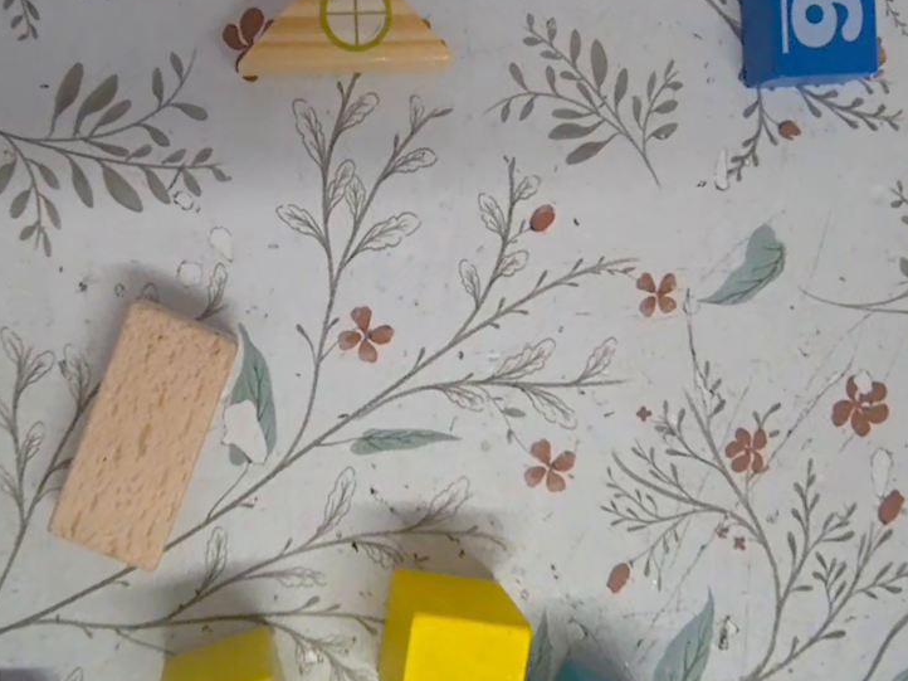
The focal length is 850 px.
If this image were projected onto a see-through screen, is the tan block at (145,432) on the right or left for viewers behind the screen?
right

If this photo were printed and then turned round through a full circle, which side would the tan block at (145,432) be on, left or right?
left

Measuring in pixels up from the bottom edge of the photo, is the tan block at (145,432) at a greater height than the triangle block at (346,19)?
no

